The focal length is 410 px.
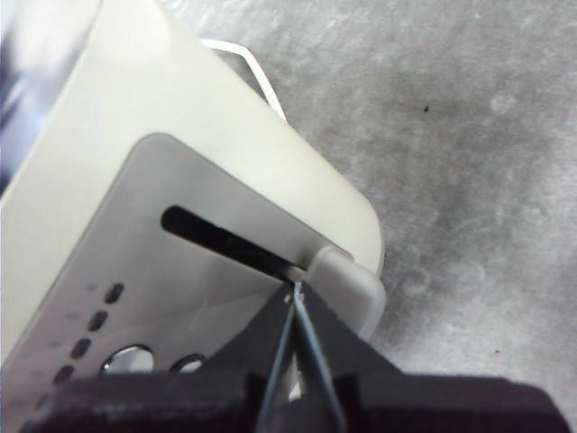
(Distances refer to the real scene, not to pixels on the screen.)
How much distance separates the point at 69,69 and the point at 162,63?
21mm

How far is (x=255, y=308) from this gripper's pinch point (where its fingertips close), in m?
0.015

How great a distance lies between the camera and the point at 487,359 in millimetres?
173

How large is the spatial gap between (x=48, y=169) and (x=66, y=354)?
44 mm

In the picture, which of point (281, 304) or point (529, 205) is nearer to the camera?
point (281, 304)

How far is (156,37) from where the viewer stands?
0.306 feet

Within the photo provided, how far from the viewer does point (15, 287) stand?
0.079 meters

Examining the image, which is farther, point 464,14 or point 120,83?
point 464,14

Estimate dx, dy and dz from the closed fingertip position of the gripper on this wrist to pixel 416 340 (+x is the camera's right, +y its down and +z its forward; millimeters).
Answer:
(56, 29, 68)

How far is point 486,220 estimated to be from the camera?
194mm

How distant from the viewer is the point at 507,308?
0.578ft

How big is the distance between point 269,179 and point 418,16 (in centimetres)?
20.2

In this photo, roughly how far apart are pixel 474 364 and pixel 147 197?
15.4cm

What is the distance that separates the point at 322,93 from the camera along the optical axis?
0.935 ft

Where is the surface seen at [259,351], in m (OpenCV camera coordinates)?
(-0.008, 0.029, 0.087)

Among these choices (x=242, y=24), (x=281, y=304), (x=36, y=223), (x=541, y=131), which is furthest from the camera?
(x=242, y=24)

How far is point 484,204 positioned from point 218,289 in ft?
0.467

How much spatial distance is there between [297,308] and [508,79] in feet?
0.589

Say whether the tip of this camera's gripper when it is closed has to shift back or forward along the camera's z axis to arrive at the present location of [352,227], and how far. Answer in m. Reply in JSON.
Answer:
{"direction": "forward", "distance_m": 0.043}

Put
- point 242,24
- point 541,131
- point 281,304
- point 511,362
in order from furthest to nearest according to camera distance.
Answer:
point 242,24 > point 541,131 > point 511,362 > point 281,304

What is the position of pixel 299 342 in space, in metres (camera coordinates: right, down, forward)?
(0.001, 0.035, 0.113)

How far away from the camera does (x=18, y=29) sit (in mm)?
78

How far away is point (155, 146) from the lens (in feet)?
0.297

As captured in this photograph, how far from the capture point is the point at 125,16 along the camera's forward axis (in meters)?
0.087

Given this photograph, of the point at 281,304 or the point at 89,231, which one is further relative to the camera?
the point at 281,304

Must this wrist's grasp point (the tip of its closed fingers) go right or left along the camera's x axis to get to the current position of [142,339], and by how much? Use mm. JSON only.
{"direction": "left", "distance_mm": 40}

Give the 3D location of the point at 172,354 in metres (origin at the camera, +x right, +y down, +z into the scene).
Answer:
(-0.034, 0.039, 0.113)
